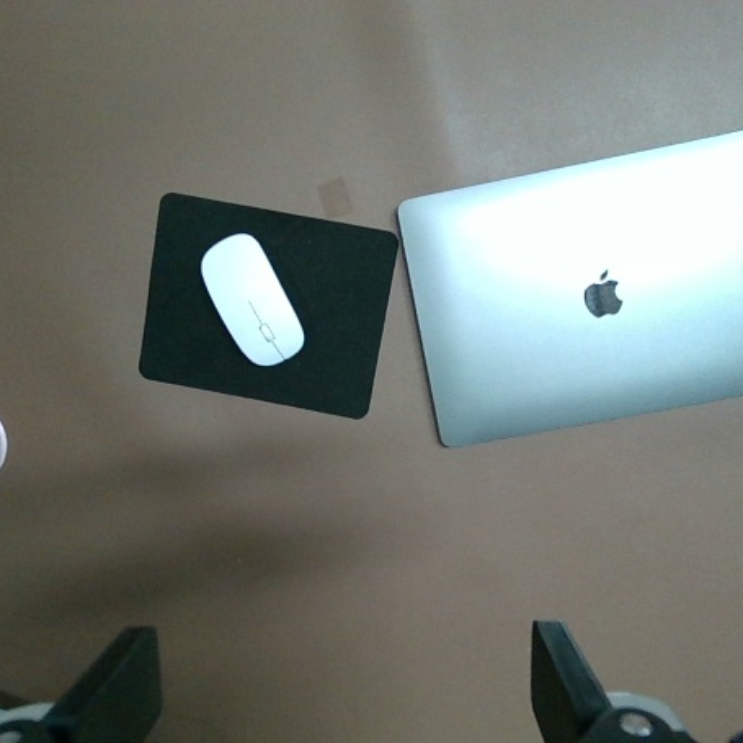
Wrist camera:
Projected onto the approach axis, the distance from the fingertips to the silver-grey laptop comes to 37 cm.
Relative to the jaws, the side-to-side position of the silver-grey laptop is 20 cm to the right.
